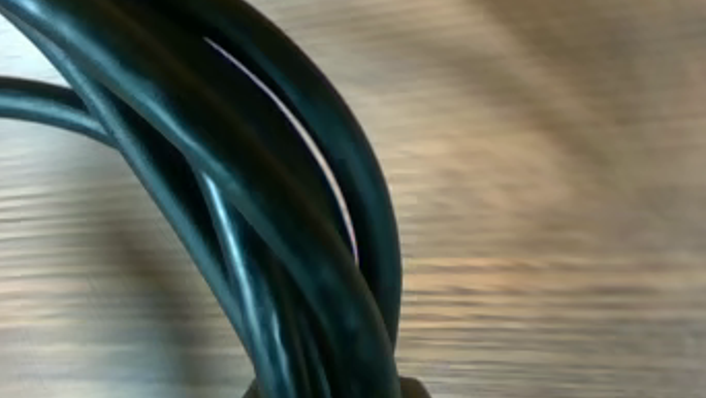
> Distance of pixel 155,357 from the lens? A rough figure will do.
It's roughly 172 mm from the lens.
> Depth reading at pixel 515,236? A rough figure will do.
I'd estimate 137 mm.
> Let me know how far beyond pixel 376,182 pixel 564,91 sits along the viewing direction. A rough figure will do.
40 mm, approximately.
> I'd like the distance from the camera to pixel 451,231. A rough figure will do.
140 mm or so.
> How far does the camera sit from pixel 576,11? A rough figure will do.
Its depth is about 122 mm.
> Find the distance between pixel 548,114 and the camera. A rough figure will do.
I'd estimate 129 mm.
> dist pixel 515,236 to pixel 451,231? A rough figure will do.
Estimated: 13 mm.
